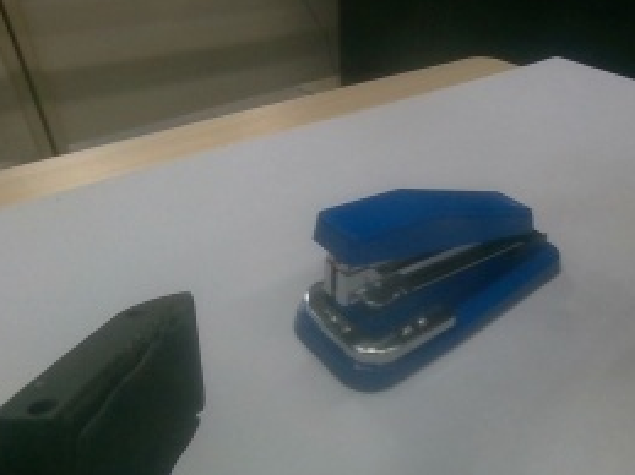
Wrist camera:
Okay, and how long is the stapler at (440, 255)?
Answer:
11.4 cm
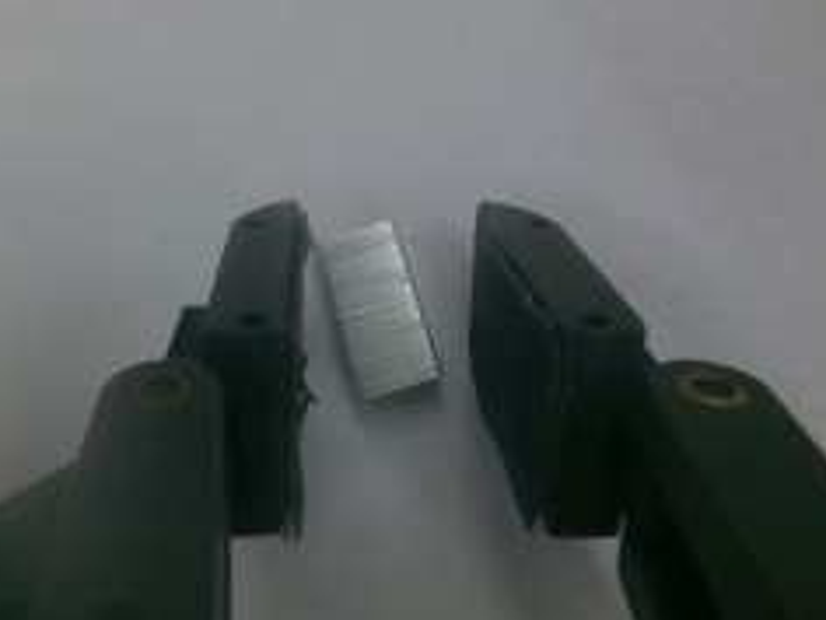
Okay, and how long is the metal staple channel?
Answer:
2.3 cm
